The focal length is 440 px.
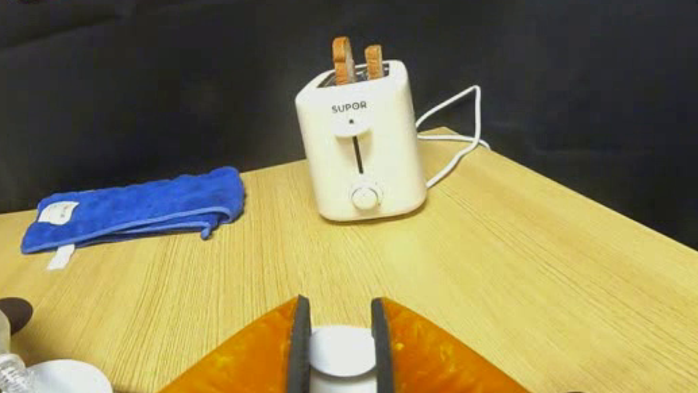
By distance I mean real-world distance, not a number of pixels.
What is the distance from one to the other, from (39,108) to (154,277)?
1.343ft

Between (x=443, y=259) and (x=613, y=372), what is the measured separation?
0.633 ft

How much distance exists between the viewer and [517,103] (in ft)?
2.18

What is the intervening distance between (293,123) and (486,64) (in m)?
0.33

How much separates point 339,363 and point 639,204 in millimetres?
634

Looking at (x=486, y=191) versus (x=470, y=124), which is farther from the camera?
(x=470, y=124)

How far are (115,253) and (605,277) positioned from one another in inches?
20.28

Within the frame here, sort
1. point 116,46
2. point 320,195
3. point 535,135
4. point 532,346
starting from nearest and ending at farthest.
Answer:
point 532,346
point 320,195
point 116,46
point 535,135

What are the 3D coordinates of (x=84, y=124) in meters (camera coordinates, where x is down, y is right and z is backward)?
(-0.110, -0.422, -0.590)

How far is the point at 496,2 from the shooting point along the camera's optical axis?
587 mm

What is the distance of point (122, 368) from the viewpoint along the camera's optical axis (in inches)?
11.05

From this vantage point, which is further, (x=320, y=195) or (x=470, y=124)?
(x=470, y=124)

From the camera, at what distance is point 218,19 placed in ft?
1.79

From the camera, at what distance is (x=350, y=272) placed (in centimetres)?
38.4

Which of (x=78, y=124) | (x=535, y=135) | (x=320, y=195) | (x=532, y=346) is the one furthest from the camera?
(x=535, y=135)

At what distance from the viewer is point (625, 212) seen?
0.59 metres

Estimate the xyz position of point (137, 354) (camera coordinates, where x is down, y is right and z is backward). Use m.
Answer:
(0.152, -0.163, -0.298)

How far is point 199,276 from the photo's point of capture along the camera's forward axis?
41.5cm

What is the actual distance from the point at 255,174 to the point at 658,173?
2.036 feet

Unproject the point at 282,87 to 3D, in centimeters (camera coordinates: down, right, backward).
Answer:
(-18.2, -9.8, -61.7)

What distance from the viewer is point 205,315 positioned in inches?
13.69

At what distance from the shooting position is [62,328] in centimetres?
32.9

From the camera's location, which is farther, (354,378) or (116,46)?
(116,46)
